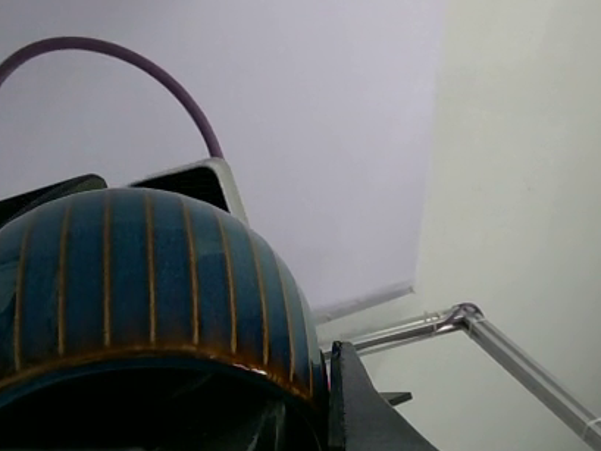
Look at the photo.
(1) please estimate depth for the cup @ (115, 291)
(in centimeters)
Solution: I'd say 10.0 cm.
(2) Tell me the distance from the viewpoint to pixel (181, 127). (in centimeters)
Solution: Estimated at 72.0 cm.
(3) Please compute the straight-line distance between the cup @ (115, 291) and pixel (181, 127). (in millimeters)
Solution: 643 mm or so.
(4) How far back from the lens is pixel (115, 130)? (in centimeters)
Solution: 69.3 cm or so.
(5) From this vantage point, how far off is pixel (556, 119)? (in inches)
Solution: Approximately 38.5 in.
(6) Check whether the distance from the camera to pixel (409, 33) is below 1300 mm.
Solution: yep
